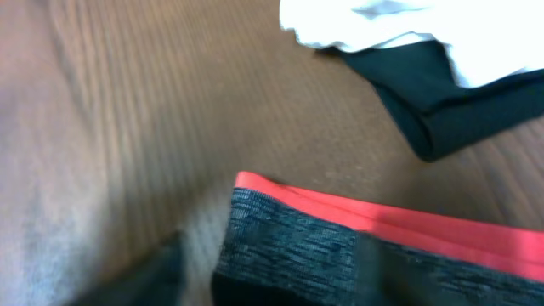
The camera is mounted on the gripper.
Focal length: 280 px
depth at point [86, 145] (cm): 16.1
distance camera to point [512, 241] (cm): 13.7
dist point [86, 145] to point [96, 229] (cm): 5.0
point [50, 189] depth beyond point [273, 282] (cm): 2.1
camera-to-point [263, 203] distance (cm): 14.3
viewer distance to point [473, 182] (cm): 14.8
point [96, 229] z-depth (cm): 14.4
